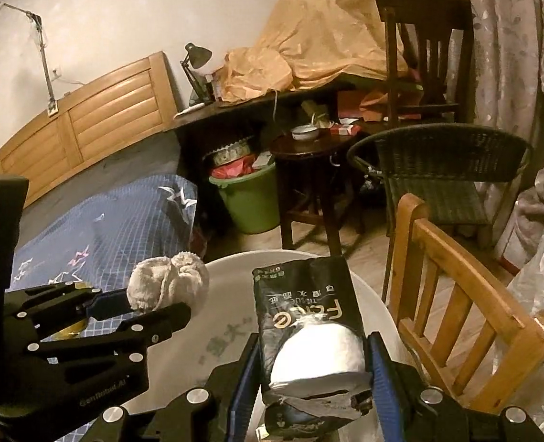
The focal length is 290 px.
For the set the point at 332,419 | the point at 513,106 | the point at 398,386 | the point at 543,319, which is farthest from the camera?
the point at 513,106

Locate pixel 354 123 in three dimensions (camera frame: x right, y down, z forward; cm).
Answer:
(34.3, -43.5, 119.6)

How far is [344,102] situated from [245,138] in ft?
1.547

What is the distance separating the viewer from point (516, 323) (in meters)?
0.174

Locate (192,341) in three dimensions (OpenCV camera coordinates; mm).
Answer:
(-99, 139, 321)

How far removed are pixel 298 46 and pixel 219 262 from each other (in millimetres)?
1380

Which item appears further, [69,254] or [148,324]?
[69,254]

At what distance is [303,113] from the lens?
132.2cm

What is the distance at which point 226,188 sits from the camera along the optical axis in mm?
1301

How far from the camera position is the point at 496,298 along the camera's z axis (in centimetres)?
20.3

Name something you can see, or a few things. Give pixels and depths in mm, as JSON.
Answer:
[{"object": "black tissue pack", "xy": [311, 316], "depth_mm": 109}, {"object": "basin", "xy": [229, 274], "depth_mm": 315}, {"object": "wooden chair", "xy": [464, 307], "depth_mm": 265}, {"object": "cloth", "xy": [170, 286], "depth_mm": 189}]

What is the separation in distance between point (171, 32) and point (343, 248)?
1.714 m

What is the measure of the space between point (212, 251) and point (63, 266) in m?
0.905

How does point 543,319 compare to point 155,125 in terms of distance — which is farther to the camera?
point 155,125

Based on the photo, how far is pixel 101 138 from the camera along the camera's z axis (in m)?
1.644

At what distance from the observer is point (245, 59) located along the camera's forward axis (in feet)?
4.686

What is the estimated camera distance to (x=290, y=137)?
1.064 m

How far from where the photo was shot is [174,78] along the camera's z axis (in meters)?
1.693
